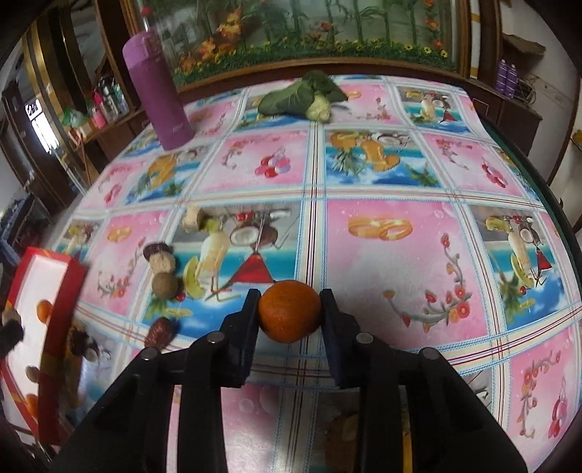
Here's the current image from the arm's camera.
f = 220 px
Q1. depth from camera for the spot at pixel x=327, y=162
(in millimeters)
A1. 231 mm

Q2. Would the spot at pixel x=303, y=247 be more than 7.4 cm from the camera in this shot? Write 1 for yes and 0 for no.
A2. 1

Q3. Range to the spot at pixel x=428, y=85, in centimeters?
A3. 30.0 cm

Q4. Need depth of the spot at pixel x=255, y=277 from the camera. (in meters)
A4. 0.161 m

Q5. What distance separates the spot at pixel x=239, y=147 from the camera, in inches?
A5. 11.3 in

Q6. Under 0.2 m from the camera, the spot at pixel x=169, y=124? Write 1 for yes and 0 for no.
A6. 0

